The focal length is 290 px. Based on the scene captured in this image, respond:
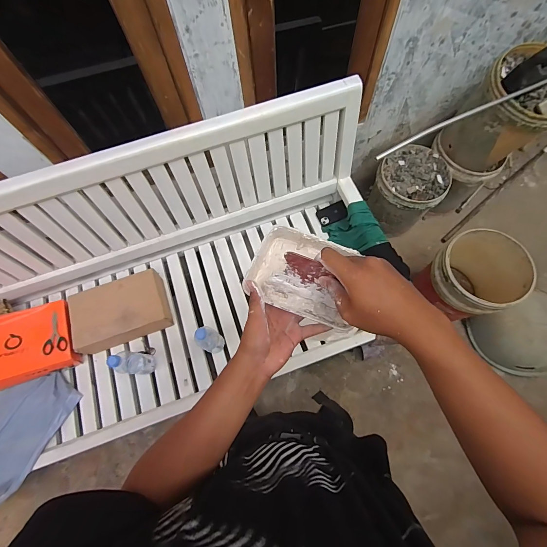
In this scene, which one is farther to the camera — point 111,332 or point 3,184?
point 111,332

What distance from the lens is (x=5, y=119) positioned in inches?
31.60

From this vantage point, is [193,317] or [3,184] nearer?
[3,184]

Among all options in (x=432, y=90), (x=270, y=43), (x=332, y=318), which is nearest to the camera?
(x=332, y=318)

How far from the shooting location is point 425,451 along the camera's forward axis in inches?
49.24

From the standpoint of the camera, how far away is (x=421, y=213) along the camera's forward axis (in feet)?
4.768

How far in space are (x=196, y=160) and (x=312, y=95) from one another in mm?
394

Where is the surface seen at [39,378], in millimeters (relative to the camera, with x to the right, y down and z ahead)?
(-826, 371, 1038)

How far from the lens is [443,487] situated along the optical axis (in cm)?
118.0

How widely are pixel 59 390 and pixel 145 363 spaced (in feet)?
1.102

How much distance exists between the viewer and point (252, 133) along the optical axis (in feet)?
2.907

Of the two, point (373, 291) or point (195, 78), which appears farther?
point (195, 78)

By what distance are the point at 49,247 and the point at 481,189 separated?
2209mm

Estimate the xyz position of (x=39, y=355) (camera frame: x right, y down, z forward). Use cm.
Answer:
(-77.5, 27.0, 97.7)

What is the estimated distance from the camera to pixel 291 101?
85.6cm

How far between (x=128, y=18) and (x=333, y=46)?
705 mm

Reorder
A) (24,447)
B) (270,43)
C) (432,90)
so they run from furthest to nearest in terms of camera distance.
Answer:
(432,90), (24,447), (270,43)

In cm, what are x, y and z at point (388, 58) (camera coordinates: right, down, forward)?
(39.5, -74.3, 101.6)

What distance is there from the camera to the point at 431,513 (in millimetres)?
1170

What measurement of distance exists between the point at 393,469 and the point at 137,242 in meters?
1.400

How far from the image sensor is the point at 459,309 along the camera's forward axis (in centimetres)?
118.8

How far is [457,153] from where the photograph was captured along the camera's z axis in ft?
4.416

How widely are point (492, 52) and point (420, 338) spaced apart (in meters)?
1.475
